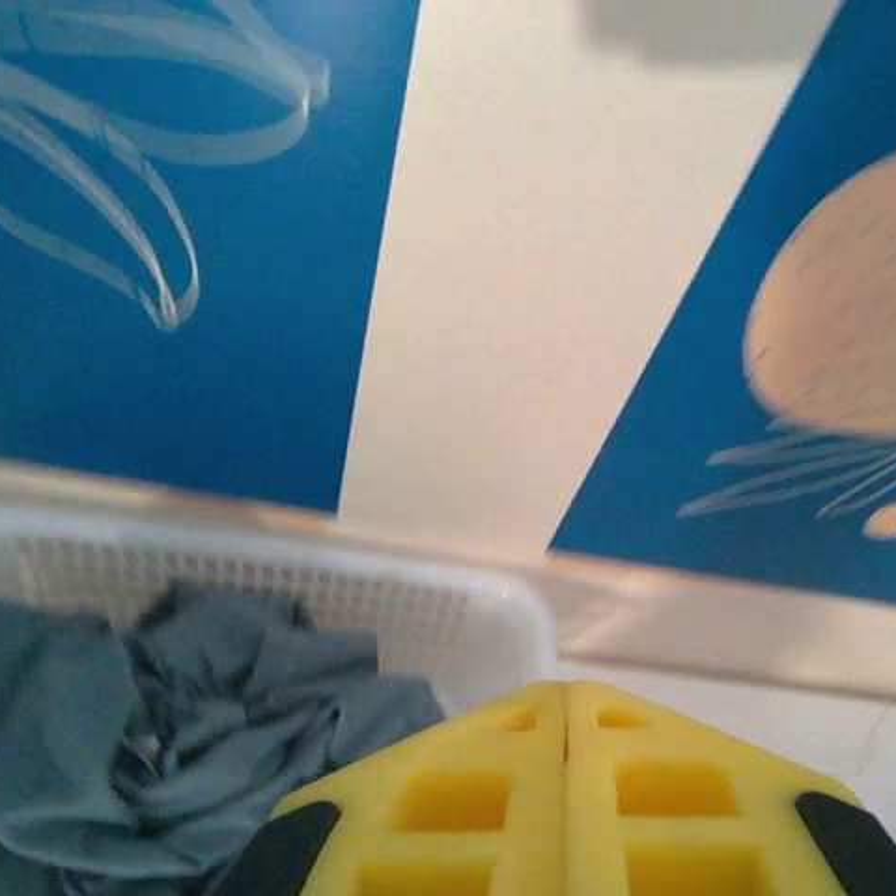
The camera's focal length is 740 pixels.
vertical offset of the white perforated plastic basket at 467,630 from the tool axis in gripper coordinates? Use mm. down: 225
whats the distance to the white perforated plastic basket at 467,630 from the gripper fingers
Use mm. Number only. 371
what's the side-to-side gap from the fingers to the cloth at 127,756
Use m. left: 0.191
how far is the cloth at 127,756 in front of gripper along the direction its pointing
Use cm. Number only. 15.7
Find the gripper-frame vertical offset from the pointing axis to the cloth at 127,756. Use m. down: 0.188
